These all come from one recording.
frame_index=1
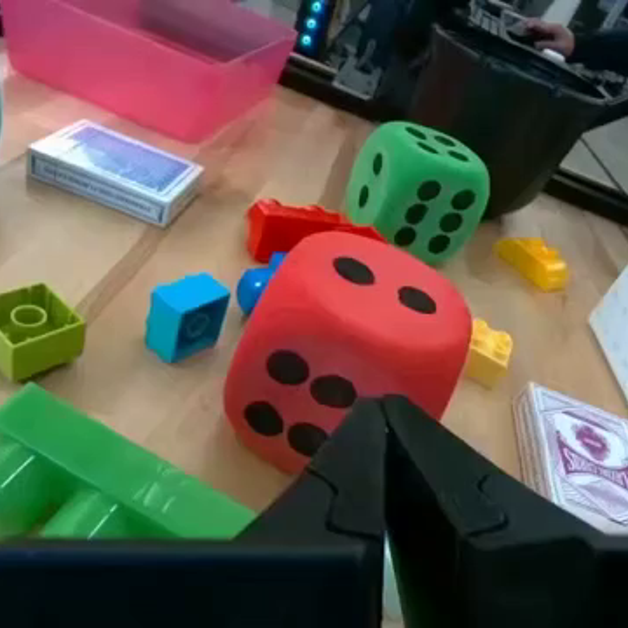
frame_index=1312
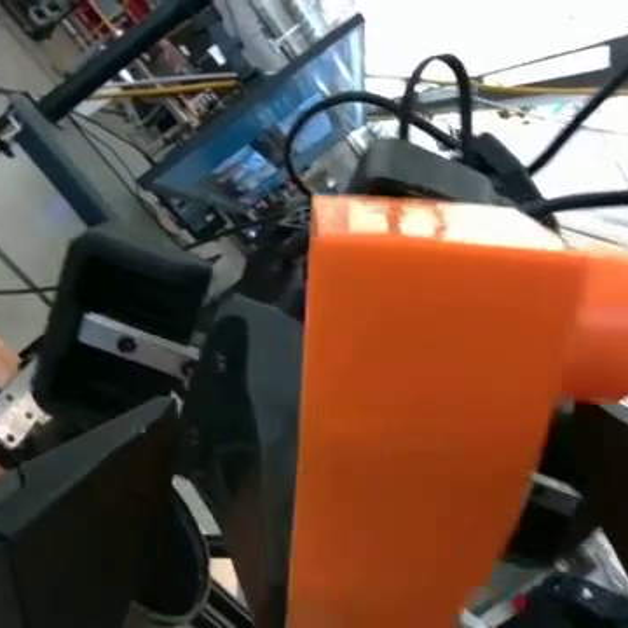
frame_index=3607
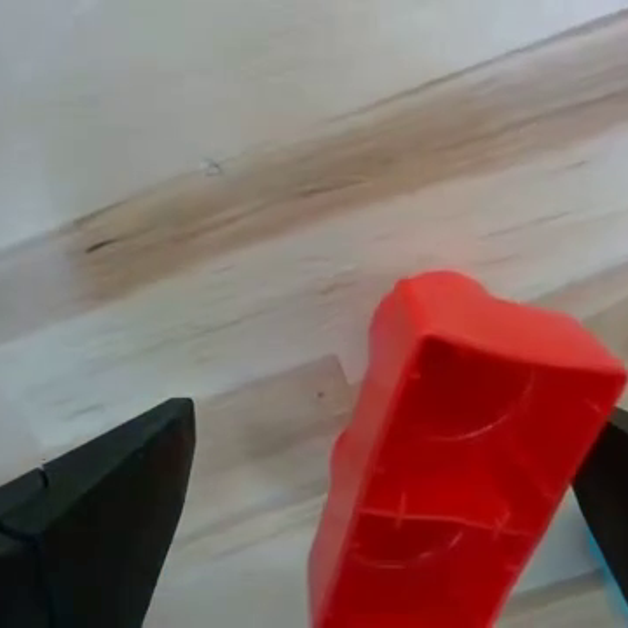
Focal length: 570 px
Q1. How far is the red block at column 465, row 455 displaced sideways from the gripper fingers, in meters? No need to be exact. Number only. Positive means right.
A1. +0.01

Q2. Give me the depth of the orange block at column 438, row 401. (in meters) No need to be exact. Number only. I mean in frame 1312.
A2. 0.09

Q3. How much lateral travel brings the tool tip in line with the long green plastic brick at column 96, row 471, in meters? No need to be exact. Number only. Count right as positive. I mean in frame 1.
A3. -0.08

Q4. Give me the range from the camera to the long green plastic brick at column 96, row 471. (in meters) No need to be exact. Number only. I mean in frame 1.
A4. 0.17

